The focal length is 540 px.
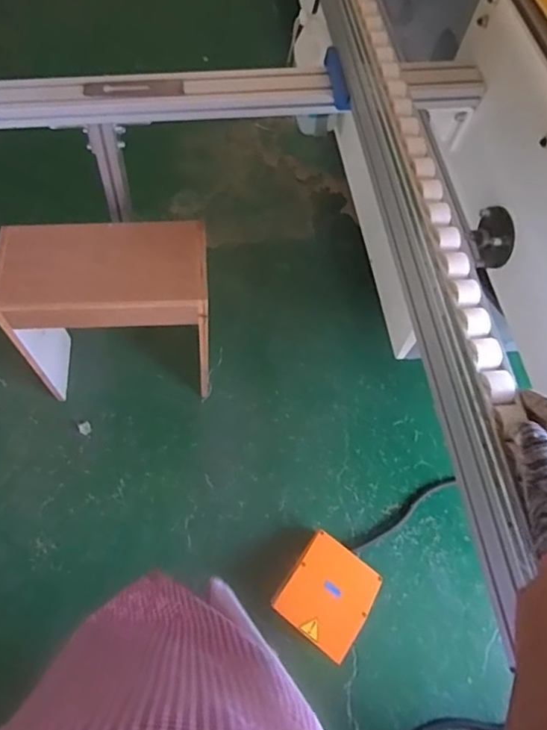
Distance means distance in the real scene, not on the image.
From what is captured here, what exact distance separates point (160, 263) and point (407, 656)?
1063 millimetres

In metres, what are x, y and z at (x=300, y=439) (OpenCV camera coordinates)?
(0.063, 0.196, 1.500)

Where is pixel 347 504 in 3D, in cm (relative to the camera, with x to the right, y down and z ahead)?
(17.7, 35.2, 143.8)

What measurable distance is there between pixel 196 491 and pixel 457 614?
686 mm

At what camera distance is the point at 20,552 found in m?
1.35

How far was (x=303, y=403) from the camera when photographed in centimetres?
154.9

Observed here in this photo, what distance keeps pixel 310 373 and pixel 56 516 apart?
80.0cm

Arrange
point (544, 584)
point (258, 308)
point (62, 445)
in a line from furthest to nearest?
point (258, 308), point (62, 445), point (544, 584)

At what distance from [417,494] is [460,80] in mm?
974

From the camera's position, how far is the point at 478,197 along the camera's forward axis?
41.50 inches

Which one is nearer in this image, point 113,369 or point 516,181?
point 516,181

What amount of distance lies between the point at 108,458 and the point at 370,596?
72.6 centimetres

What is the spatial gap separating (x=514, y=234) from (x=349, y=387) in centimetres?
70.5

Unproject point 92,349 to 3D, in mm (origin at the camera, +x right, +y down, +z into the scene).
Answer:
(-517, -46, 1467)

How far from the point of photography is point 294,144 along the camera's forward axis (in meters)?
1.99

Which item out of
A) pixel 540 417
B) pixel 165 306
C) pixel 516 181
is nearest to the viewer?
pixel 540 417

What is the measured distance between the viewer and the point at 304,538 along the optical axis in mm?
1409

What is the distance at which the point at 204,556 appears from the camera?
137.5 cm

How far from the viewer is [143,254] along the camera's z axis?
112.1cm

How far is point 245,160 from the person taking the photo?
6.063 feet

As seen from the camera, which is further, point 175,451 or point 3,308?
point 175,451

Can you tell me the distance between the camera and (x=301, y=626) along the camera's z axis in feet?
3.98

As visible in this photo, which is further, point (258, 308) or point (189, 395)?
point (258, 308)
